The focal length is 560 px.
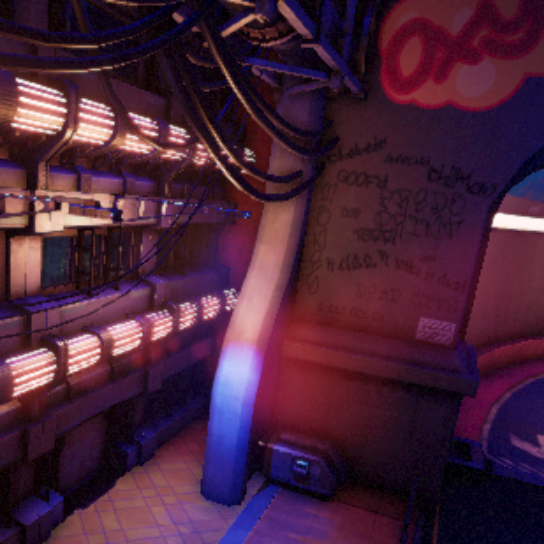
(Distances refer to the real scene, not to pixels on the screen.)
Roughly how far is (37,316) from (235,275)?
33.8ft

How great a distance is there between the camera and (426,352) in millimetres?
16304

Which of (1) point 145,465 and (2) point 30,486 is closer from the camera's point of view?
(2) point 30,486

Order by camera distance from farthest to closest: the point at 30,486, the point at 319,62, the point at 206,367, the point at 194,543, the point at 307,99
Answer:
the point at 206,367 → the point at 307,99 → the point at 319,62 → the point at 194,543 → the point at 30,486

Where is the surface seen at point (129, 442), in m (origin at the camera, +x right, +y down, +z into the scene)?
(-4.14, 4.95, 15.37)

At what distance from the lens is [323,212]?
17017mm

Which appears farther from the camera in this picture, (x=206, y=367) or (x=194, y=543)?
(x=206, y=367)

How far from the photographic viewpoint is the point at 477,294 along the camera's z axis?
29.9 metres

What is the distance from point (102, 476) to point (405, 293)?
32.4 feet

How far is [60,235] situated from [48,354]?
9.24ft

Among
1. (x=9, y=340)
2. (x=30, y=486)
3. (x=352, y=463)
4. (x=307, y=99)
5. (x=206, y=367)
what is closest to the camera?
(x=9, y=340)

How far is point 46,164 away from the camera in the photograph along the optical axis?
10347 mm

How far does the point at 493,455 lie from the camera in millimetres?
21294

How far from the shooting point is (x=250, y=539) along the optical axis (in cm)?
1299

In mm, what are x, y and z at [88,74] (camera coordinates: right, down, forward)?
(-3663, -3818, 11246)

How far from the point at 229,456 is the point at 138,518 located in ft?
9.18

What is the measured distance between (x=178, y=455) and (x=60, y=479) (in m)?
4.48

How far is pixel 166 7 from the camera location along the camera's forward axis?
7.13 metres

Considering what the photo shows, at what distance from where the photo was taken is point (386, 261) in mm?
16618

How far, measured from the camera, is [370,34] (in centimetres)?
1576

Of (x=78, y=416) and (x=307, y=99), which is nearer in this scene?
(x=78, y=416)

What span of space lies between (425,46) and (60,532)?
15.0m

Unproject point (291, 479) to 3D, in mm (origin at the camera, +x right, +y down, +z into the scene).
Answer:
(501, 5905, 15542)
